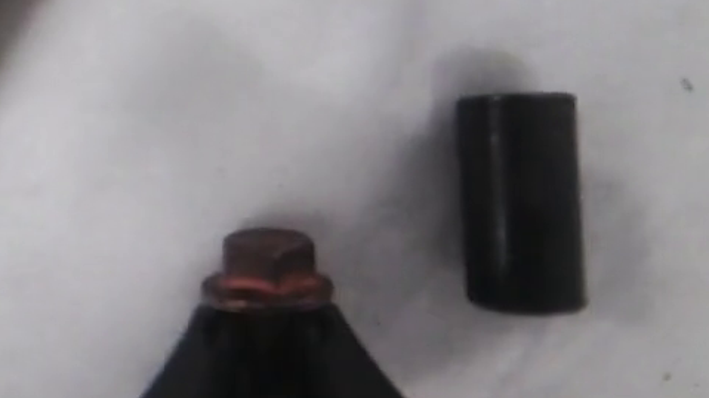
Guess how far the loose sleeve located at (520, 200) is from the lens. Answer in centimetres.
Its depth is about 11.9 centimetres.
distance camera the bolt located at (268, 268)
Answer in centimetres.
Roughly 10.8 centimetres.
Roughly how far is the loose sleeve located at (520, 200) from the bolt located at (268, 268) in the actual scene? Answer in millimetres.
Estimated: 44 millimetres.
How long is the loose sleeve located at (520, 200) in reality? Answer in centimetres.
Around 3.6 centimetres long.
